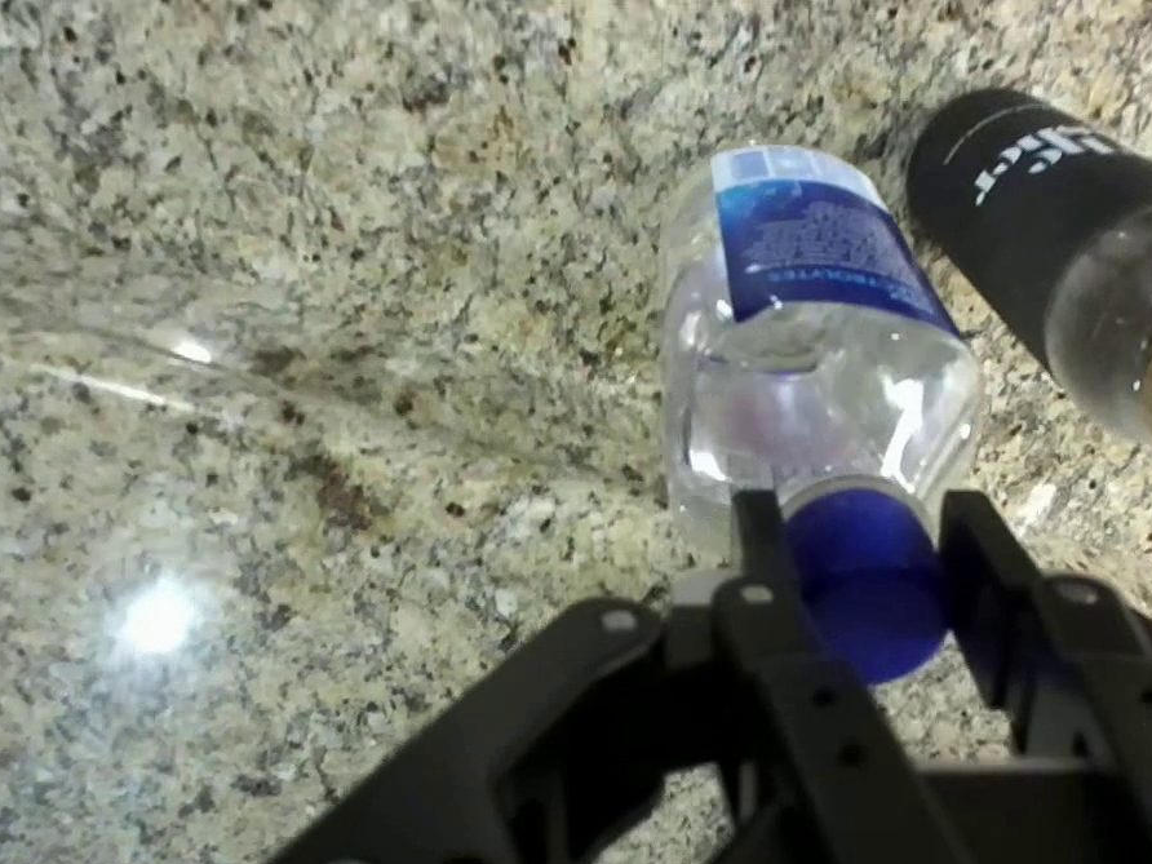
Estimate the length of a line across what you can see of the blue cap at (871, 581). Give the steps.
Real span: about 3.4 cm
Opposite edges: (841, 491), (903, 675)
Span in the image = sqrt((903 - 841)^2 + (675 - 491)^2) = 194 px
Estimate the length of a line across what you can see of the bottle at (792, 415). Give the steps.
Real span: about 6.6 cm
Opposite edges: (663, 420), (977, 408)
Span in the image = sqrt((977 - 663)^2 + (420 - 408)^2) = 314 px
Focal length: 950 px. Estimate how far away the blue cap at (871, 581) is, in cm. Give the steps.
Depth = focal length * real span / span in the image = 950 * 3.4 / 194 = 16.6 cm
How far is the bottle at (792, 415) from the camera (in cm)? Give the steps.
Depth = focal length * real span / span in the image = 950 * 6.6 / 314 = 20.0 cm
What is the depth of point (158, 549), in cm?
36.2
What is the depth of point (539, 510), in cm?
36.7
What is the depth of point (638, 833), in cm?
47.4
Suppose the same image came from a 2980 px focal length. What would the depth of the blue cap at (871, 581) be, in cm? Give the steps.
Depth = focal length * real span / span in the image = 2980 * 3.4 / 194 = 52.2 cm
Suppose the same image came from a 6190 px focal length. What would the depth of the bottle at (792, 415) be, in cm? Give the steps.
Depth = focal length * real span / span in the image = 6190 * 6.6 / 314 = 130.1 cm
